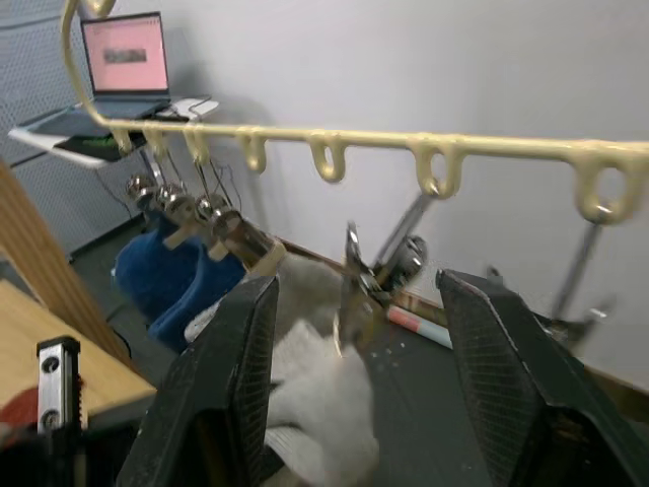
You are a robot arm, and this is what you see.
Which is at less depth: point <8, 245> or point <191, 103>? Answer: point <8, 245>
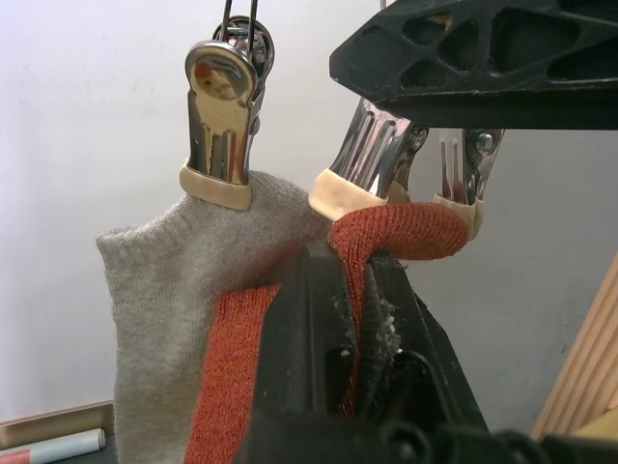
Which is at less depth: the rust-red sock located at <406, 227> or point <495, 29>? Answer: point <495, 29>
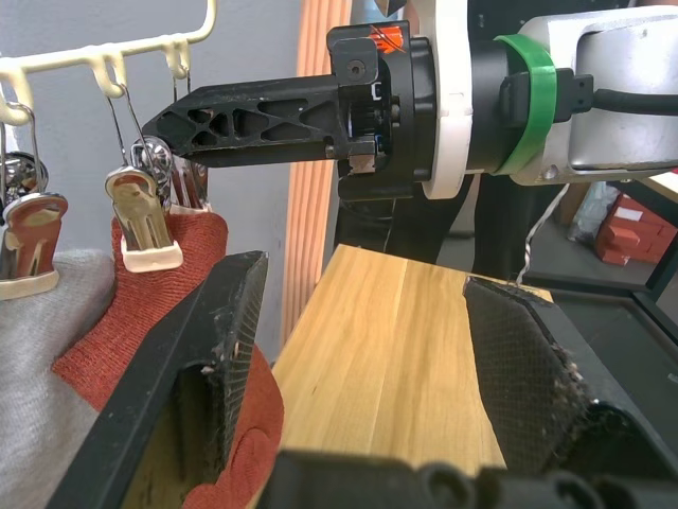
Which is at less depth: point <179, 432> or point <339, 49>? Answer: point <179, 432>
